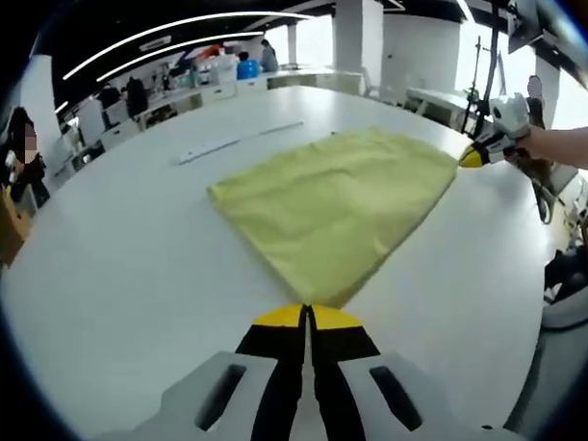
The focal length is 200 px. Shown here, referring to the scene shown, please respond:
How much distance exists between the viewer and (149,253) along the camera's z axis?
184 mm

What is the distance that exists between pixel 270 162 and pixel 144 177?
0.844 ft

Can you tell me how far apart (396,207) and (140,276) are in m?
0.285

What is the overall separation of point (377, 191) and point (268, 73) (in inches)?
122.75

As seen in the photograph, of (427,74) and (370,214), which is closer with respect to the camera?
(370,214)

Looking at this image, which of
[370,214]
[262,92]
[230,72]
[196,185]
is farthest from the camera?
[230,72]

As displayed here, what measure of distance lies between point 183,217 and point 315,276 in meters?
0.174

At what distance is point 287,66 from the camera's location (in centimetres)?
361.0

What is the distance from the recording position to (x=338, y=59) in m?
3.176

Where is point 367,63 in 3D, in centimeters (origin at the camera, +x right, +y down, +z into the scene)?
(136.3, -306.0, 290.2)

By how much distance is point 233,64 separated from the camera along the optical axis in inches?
68.05

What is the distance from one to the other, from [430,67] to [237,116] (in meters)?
4.482

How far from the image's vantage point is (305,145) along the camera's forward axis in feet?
1.072

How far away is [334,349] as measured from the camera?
2.72 inches

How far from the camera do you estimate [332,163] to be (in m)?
0.274

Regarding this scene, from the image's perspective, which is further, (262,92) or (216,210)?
(262,92)

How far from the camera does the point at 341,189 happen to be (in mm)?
229

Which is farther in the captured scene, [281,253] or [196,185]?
[196,185]

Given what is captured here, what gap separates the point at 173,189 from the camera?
0.271m

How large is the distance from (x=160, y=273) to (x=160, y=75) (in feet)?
21.102

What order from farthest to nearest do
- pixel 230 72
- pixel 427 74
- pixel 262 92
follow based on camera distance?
pixel 427 74 → pixel 230 72 → pixel 262 92

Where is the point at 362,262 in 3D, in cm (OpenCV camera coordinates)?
(5.7, 3.5, 16.3)

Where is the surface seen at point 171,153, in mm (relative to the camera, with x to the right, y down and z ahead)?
(-271, -146, 375)
